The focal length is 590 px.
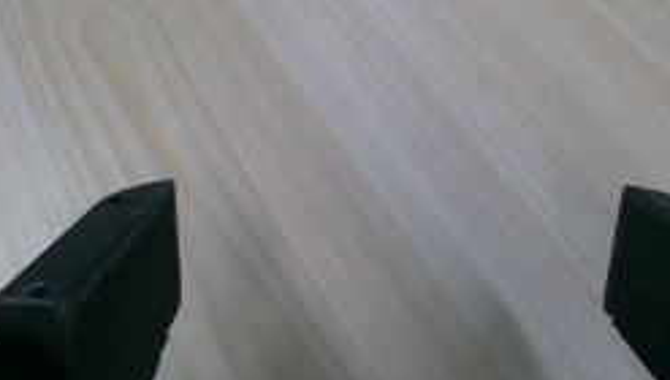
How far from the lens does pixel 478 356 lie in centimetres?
12.6

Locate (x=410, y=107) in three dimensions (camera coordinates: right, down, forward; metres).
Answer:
(0.019, -0.021, 0.148)

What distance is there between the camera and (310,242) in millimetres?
135

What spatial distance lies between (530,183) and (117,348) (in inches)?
4.01

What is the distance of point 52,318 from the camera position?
0.062 metres

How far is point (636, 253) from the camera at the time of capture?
0.087 metres

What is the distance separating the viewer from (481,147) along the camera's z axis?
14.4cm

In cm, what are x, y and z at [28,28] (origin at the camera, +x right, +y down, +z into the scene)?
(-8.2, -4.3, 15.6)

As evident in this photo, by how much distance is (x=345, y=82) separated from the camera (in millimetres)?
150

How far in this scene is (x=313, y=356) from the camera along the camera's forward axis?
0.414ft

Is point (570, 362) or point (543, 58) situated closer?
point (570, 362)

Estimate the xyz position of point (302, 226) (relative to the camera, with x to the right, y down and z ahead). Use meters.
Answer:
(-0.007, 0.008, 0.136)

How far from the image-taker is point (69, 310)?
0.063 metres

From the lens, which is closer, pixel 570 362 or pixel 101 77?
pixel 570 362

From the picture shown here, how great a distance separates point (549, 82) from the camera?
0.494 feet

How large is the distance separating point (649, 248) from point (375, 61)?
87 mm

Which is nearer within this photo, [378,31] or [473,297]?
[473,297]

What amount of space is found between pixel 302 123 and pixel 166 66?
3.9 centimetres

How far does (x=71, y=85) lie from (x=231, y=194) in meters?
0.052

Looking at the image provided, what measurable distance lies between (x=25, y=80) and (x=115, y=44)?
0.024 meters

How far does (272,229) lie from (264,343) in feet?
0.083
